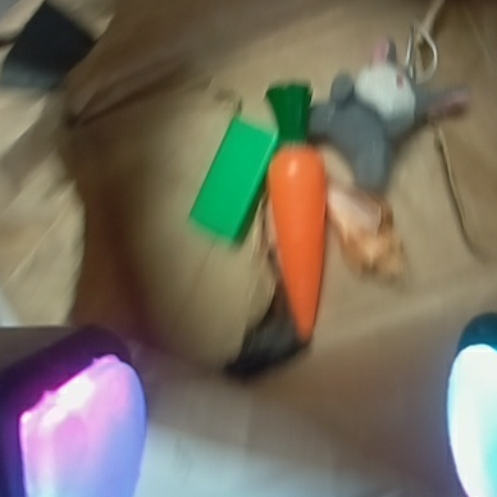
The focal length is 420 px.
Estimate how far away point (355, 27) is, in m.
0.244
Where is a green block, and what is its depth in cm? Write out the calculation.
Location: (228, 197)
Edges: (213, 233), (259, 129)
Span in the image = sqrt((259 - 213)**2 + (233 - 129)**2) = 114 px
Physical span ~ 5.8 cm
Depth = focal length * physical span / span in the image = 420 * 5.8 / 114 = 21.4 cm
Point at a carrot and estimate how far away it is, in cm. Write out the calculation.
Location: (296, 178)
Edges: (297, 85), (297, 329)
Span in the image = 329 - 85 = 244 px
Physical span ~ 12.4 cm
Depth = focal length * physical span / span in the image = 420 * 12.4 / 244 = 21.3 cm
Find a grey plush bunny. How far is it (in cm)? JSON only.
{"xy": [370, 112], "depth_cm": 20.6}
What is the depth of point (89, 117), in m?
0.240
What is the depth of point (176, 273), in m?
0.231
